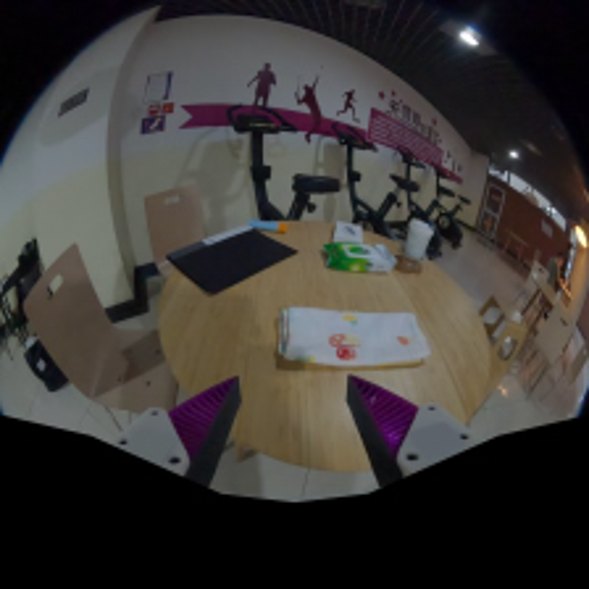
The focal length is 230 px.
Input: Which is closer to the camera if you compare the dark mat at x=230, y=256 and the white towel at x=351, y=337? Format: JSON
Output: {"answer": "white towel"}
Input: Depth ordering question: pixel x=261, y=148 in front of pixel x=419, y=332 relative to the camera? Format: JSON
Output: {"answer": false}
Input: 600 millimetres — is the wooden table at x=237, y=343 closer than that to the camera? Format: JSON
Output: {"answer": true}
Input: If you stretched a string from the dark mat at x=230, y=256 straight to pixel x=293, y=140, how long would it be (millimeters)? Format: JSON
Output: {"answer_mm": 1955}
